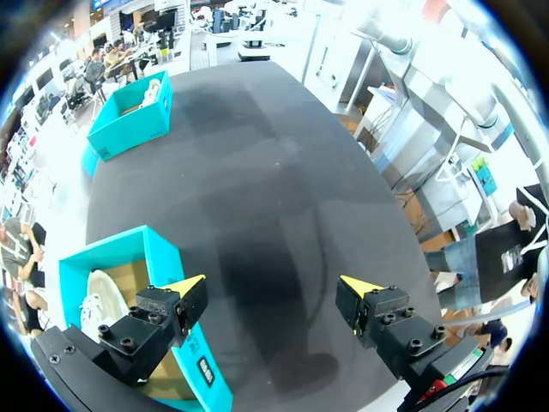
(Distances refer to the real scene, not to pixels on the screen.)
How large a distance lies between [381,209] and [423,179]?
0.696 meters

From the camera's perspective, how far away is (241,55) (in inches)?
91.78

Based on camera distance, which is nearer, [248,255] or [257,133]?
[248,255]

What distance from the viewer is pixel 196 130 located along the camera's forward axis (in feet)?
1.737

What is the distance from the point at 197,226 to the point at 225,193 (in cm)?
10.5

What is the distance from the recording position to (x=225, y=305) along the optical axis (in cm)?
32.2

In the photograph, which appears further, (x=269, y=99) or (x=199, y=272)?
(x=269, y=99)

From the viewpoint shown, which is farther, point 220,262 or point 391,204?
point 391,204

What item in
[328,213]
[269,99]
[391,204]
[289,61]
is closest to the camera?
[328,213]

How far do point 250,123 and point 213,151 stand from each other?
0.174m

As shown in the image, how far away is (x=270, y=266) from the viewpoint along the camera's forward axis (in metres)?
0.370

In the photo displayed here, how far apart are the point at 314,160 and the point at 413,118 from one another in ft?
1.785

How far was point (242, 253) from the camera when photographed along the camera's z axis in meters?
0.376

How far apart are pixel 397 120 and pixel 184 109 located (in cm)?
95.8

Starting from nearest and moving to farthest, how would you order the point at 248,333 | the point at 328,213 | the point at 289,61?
1. the point at 248,333
2. the point at 328,213
3. the point at 289,61

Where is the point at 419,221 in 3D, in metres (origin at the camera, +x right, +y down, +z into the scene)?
(1.471, 0.117, 1.378)

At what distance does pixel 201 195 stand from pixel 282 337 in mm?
377

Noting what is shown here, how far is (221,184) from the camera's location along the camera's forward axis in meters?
0.444

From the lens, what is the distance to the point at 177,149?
0.484 m

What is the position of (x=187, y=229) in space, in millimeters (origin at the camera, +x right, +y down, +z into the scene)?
(-196, 44, 382)

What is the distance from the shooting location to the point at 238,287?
342 mm

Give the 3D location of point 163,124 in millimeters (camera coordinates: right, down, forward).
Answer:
(-362, -285, 471)

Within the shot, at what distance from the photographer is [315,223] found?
1.396 feet
